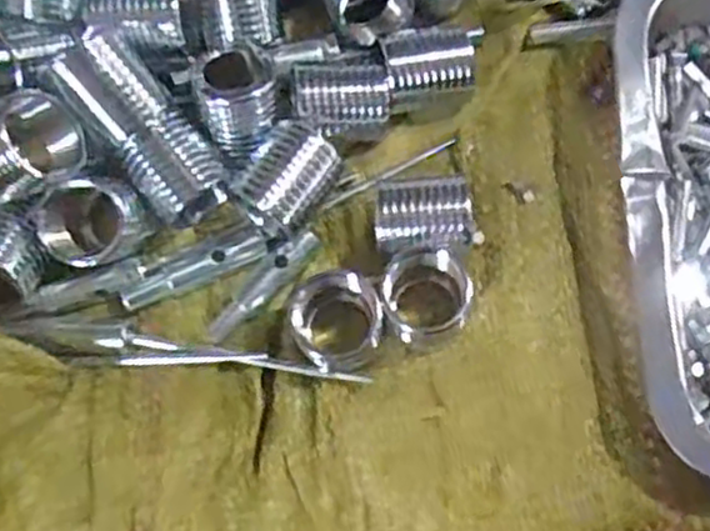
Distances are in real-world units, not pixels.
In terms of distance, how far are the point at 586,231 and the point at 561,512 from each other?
0.10 meters

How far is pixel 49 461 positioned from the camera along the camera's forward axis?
26.7 cm

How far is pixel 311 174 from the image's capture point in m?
0.28

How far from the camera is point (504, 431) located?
0.28m

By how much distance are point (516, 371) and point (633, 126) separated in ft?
0.30

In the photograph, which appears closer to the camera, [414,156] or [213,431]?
[213,431]

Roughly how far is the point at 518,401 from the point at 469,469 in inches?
1.08

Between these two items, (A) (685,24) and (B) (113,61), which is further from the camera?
(A) (685,24)

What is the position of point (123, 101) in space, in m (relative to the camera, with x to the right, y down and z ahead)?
(-0.075, -0.053, 0.280)

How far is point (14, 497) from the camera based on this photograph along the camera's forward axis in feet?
0.85

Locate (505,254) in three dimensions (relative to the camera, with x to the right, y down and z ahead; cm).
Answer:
(5.3, -0.4, 29.7)

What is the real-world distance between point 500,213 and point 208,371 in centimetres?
11.7

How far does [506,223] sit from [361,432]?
0.09 metres

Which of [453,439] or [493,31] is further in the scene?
[493,31]

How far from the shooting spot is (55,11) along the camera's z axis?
0.30 m

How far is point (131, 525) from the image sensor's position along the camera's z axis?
0.27 m

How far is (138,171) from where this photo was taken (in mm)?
290

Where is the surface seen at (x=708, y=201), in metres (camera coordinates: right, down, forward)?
(0.122, -0.022, 0.287)

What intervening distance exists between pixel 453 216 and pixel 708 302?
90mm

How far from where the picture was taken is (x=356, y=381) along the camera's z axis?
28.7 cm

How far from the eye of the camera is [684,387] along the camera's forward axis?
0.848 feet
